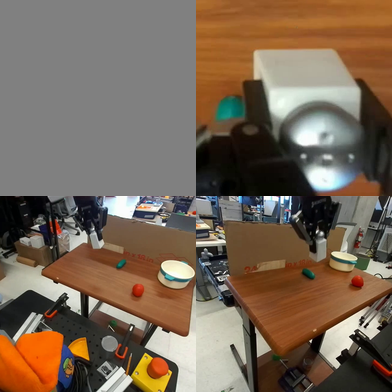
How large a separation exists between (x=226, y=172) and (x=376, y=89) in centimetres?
23.5

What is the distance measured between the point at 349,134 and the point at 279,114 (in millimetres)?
23

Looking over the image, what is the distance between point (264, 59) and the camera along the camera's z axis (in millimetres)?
172

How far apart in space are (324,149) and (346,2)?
0.193 m

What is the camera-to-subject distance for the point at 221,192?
0.399 ft

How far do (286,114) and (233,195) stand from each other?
4.0 centimetres

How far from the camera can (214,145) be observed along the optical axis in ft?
0.408

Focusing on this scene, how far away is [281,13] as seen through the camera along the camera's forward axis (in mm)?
325

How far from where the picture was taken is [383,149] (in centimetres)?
14.4

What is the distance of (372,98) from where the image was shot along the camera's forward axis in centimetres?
15.8

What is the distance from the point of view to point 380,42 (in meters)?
0.323

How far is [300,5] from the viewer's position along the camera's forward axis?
32.0cm

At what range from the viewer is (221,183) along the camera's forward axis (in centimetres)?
12.0

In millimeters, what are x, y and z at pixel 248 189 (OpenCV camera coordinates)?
(-10, 20, 97)

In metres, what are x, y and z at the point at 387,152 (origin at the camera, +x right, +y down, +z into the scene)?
(0.027, 0.016, 0.140)

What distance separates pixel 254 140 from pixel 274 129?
0.093ft

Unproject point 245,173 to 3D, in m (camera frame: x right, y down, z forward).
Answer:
(-0.011, 0.017, 0.101)
